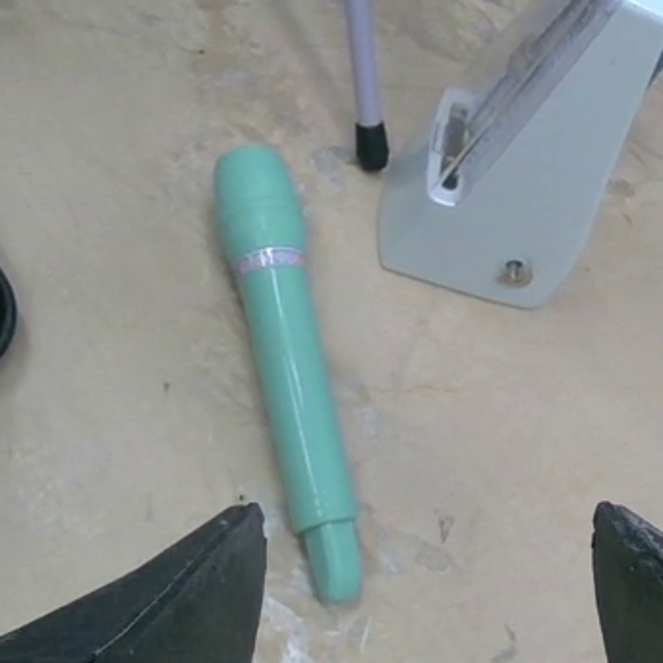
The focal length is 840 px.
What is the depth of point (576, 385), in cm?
50.1
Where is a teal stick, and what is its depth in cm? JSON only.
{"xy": [287, 352], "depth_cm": 41.2}
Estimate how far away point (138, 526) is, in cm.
39.4
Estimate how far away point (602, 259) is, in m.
0.540
